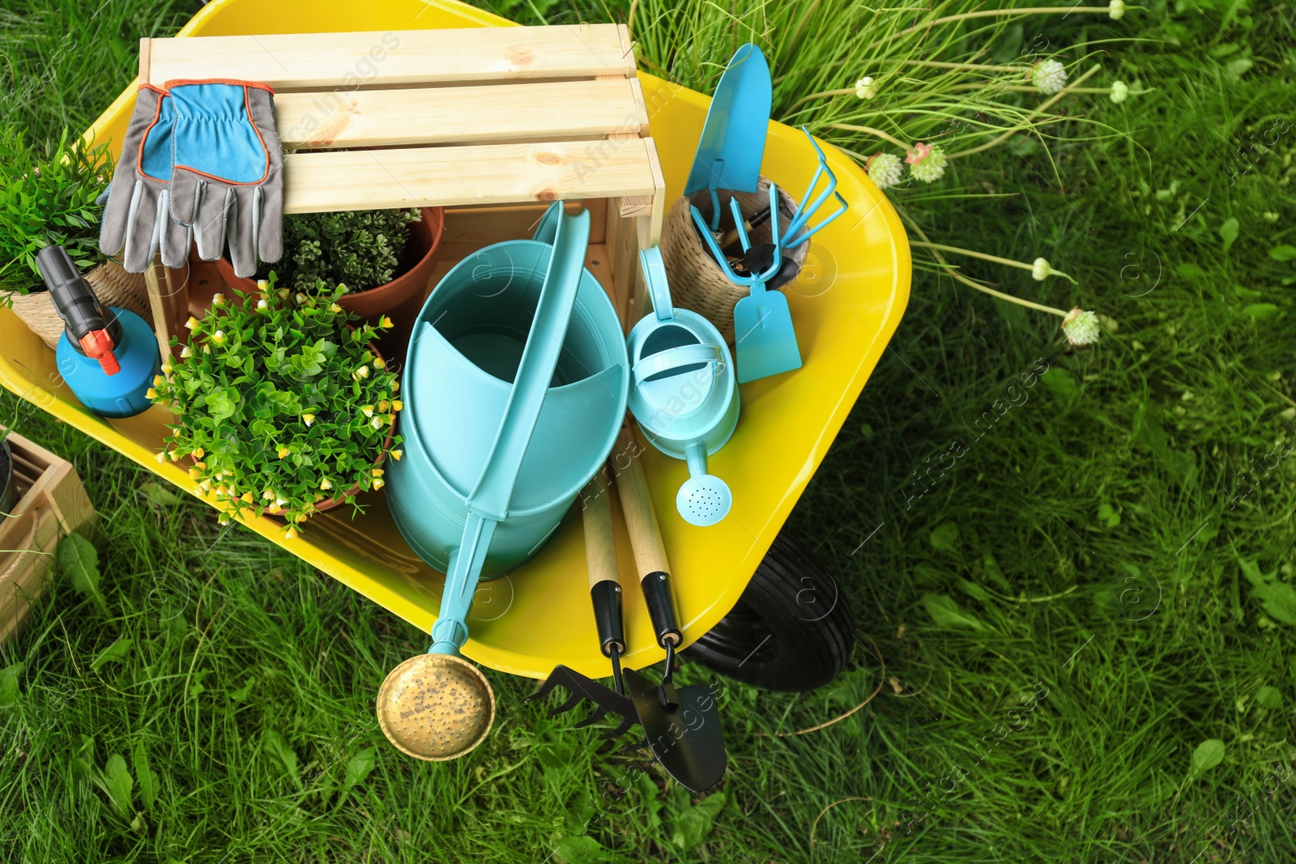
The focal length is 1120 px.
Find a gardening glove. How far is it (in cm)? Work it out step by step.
Pixel: (227, 171)
Edges: (211, 80), (245, 274)
Size in the image = √((245 - 211)² + (274 - 80)²) = 197 px
Physical size ≈ 15.2 cm
Distance = focal length · physical size / size in the image = 1120 · 15.2 / 197 = 86.4 cm
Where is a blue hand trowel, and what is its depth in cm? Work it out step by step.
Pixel: (734, 129)
Edges: (710, 229), (756, 47)
Size in the image = √((756 - 710)² + (229 - 47)²) = 188 px
Physical size ≈ 16.3 cm
Distance = focal length · physical size / size in the image = 1120 · 16.3 / 188 = 97.1 cm
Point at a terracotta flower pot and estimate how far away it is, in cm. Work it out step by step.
Pixel: (390, 293)
Edges: (230, 285), (434, 267)
Size in the image = √((434 - 230)² + (285 - 267)²) = 205 px
Physical size ≈ 18.5 cm
Distance = focal length · physical size / size in the image = 1120 · 18.5 / 205 = 101.1 cm
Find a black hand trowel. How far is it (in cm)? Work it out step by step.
Pixel: (645, 701)
Edges: (603, 491), (688, 789)
Size in the image = √((688 - 603)² + (789 - 491)²) = 310 px
Physical size ≈ 25.6 cm
Distance = focal length · physical size / size in the image = 1120 · 25.6 / 310 = 92.5 cm
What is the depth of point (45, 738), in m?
1.261
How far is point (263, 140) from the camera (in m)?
0.872
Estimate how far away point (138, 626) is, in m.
1.326
